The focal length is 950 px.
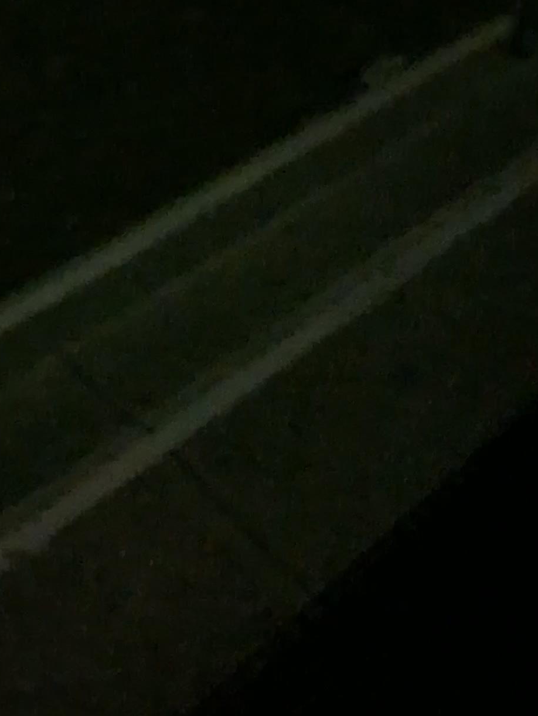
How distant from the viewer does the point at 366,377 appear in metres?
1.67

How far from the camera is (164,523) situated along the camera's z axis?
1.47 metres

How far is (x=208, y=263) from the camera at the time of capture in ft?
7.01

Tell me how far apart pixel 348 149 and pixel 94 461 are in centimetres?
126

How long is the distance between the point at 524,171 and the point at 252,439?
3.08ft

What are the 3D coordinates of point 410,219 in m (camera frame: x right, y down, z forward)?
(0.31, -0.30, 2.10)

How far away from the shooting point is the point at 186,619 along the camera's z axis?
4.52ft

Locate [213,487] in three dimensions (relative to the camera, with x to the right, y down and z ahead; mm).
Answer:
(-89, 205, 1518)

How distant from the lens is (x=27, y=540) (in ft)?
4.74

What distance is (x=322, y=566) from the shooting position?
143 cm

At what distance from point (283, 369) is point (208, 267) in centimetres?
52

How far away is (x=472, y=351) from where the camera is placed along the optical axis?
5.60 feet

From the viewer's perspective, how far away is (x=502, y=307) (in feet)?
5.83

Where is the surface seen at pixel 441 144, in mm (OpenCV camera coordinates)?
(426, -527, 2355)

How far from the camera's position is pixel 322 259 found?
80.1 inches
